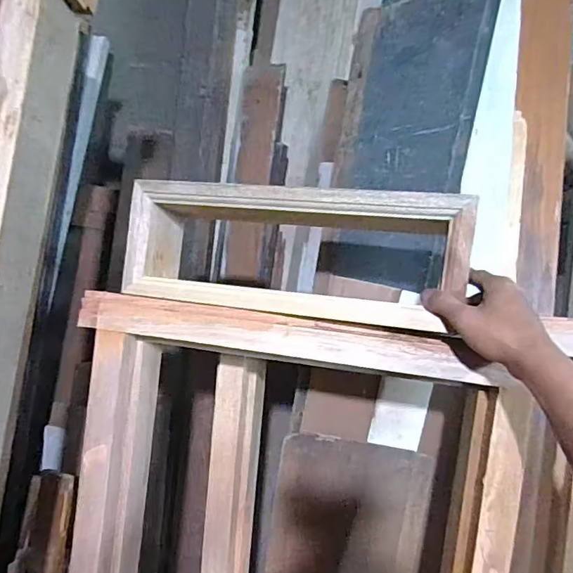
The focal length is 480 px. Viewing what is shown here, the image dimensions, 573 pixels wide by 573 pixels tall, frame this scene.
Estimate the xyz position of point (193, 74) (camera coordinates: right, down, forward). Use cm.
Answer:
(-21.7, -48.6, 116.1)

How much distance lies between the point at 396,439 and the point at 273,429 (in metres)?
0.40

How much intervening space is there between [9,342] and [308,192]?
47.4cm

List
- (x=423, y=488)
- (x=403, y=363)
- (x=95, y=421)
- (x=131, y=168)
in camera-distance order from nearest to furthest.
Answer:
(x=403, y=363) → (x=95, y=421) → (x=423, y=488) → (x=131, y=168)

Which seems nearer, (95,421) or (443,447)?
(95,421)

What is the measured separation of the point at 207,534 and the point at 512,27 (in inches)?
37.67

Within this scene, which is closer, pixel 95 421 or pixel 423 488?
pixel 95 421

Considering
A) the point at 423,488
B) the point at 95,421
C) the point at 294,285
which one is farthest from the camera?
the point at 294,285

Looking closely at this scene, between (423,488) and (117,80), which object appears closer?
(423,488)

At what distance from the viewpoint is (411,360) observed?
1.739 feet

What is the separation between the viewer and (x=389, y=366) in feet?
1.75

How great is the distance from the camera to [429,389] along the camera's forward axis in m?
0.72

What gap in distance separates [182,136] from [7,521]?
1.11 metres

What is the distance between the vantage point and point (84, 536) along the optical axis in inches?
23.20

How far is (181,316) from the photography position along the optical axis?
579 mm

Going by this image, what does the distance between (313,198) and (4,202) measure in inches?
16.00

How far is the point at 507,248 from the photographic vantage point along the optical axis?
2.785 ft

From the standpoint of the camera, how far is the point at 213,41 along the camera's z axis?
3.774ft

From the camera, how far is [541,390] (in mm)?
408

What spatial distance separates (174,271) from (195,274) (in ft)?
1.48

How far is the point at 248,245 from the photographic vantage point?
3.578ft

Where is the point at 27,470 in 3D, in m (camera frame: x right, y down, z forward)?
(-0.725, 0.516, 1.275)

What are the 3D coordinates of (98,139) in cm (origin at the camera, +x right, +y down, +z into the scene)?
(-55.6, -42.6, 145.1)
